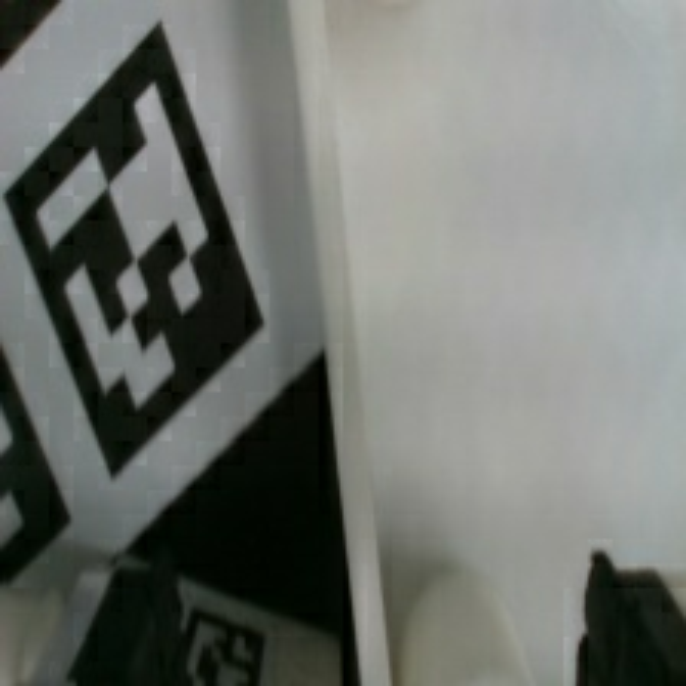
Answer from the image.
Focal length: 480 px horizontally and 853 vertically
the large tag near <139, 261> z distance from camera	4.9 inches.
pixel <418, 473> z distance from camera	5.2 inches.
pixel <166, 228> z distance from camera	4.8 inches.
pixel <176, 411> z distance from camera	5.1 inches.
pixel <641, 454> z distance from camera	5.2 inches.
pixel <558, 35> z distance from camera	4.6 inches.
